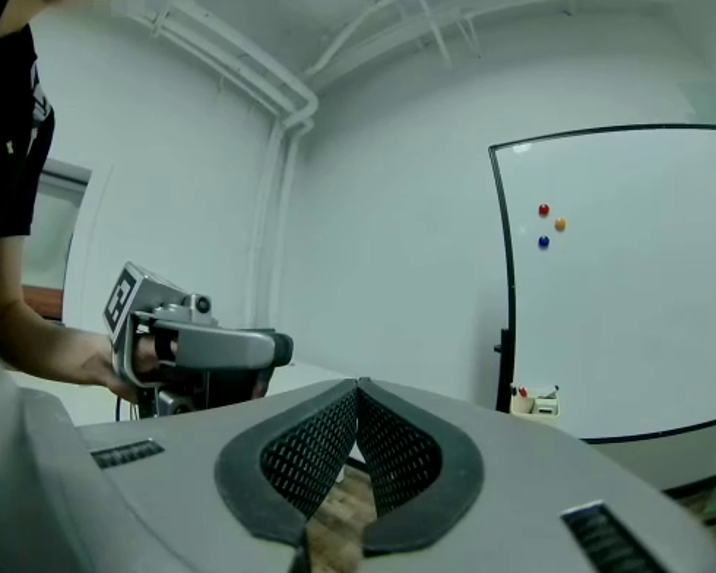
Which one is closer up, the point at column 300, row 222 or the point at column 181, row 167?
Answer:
point at column 181, row 167
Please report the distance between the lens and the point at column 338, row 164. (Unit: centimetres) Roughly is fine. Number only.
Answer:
151
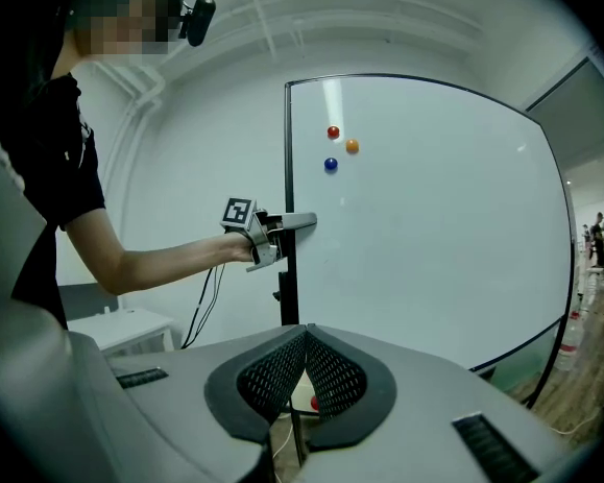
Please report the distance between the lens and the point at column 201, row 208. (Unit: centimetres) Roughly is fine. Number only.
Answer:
91
